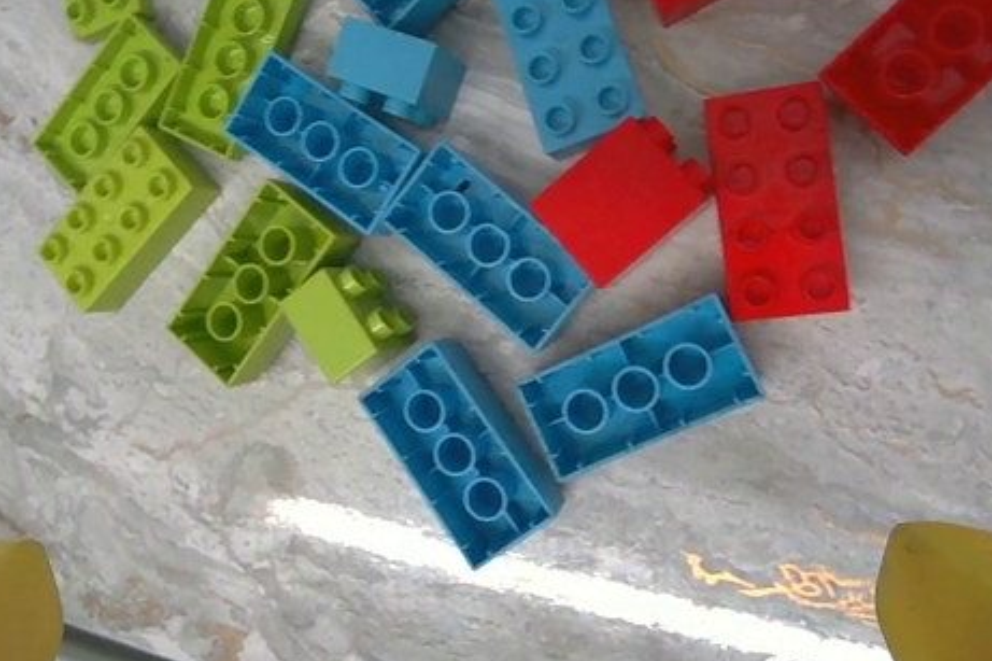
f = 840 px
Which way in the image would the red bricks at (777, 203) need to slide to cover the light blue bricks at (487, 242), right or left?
Left.
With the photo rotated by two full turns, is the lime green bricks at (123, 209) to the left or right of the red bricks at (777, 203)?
Left.
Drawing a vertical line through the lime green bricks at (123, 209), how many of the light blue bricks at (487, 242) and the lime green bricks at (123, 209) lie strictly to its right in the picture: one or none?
One.
